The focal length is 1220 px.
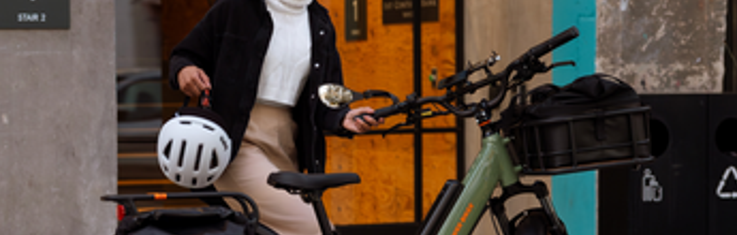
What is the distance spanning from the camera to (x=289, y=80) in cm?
392

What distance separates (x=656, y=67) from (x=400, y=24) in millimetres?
1386

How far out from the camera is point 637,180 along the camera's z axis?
5784 mm

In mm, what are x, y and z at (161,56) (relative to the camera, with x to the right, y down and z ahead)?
(-1079, -318, 6278)

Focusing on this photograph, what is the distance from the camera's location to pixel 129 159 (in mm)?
6259

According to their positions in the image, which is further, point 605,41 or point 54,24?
point 605,41

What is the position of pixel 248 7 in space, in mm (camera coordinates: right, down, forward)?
(-387, -357, 3926)

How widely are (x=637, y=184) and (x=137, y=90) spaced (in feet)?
8.32

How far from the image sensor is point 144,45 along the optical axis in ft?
20.5

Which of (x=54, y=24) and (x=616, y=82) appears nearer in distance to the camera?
(x=616, y=82)

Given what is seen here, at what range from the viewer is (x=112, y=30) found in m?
4.61

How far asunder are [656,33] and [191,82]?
10.2 feet

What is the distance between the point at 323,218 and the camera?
3.47 metres

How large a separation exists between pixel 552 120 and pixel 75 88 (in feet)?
6.43

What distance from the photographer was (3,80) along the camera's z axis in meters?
4.47

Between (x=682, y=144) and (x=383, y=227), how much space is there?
1690 millimetres

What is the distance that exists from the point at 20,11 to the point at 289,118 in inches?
48.0

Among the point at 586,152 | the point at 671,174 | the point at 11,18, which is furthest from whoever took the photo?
the point at 671,174

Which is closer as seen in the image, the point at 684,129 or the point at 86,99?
the point at 86,99

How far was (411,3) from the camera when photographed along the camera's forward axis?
22.0 feet

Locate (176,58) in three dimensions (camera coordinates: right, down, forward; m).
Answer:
(-0.63, -0.19, 3.93)

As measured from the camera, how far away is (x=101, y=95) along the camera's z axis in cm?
460

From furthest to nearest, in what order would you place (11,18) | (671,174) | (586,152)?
1. (671,174)
2. (11,18)
3. (586,152)
